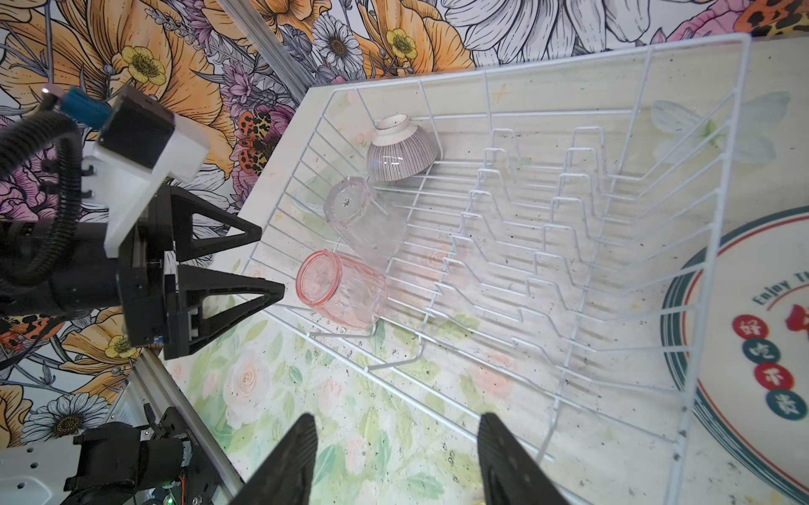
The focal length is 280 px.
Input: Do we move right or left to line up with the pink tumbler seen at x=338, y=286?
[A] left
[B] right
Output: A
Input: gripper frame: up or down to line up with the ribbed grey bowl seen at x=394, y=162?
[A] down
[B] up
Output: B
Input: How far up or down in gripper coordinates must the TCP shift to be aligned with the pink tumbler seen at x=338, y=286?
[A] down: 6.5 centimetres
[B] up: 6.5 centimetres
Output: A
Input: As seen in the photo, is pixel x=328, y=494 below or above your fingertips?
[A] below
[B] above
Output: A
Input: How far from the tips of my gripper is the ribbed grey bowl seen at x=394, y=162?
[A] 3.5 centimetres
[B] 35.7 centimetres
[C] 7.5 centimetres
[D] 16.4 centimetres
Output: B
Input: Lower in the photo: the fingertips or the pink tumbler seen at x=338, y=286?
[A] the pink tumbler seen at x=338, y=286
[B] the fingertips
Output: B
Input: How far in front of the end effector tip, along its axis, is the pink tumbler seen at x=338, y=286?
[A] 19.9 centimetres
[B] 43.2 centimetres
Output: A
